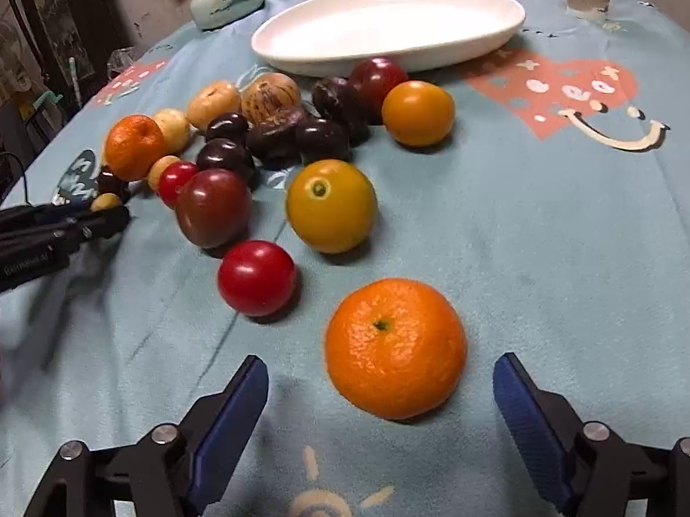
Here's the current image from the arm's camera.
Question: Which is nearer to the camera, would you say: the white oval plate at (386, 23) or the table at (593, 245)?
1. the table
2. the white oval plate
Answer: 1

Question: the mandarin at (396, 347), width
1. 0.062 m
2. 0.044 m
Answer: 2

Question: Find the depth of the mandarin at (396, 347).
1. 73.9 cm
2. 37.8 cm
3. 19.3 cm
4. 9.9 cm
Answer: 4

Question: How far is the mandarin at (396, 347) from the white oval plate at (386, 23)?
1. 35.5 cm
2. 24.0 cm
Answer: 1

